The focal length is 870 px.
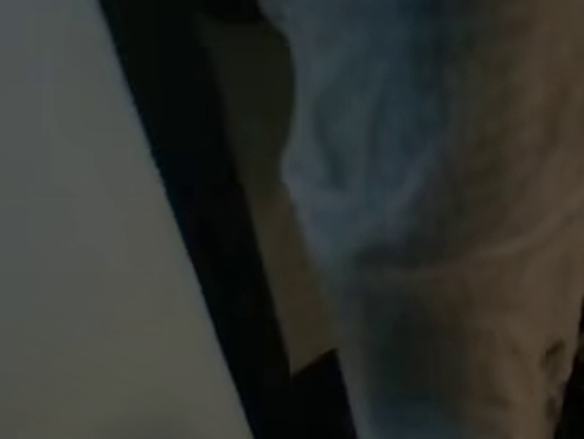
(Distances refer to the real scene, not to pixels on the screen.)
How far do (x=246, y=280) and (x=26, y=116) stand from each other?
13.6 centimetres

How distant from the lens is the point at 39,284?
41.2 centimetres

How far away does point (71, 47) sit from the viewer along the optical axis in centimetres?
35.0

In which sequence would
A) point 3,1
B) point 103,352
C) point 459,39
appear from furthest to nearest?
point 103,352 > point 3,1 > point 459,39

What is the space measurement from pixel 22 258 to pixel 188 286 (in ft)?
0.267

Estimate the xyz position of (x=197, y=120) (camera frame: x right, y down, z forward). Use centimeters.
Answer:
(-3.8, -4.1, 37.8)

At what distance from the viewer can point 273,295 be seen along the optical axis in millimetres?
461

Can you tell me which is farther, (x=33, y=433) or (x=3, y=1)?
(x=33, y=433)

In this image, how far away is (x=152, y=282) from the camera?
437 millimetres

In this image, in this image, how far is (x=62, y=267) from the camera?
1.348 feet

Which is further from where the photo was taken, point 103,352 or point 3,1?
point 103,352

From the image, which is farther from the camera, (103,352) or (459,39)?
(103,352)

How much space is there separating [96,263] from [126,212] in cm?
3.0

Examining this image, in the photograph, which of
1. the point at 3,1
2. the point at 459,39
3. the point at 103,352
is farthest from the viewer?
the point at 103,352

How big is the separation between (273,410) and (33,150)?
0.224 meters

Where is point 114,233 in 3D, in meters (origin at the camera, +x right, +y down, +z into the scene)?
(-0.079, 0.007, 0.411)

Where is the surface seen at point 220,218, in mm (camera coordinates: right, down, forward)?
(-32, 0, 416)

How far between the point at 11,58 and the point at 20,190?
0.195 ft

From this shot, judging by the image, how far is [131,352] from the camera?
0.459 meters

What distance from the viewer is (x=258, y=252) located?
1.437 ft

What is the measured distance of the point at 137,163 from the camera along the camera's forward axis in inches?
15.42

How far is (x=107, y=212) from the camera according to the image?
1.321 ft

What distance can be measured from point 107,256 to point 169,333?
0.209 ft
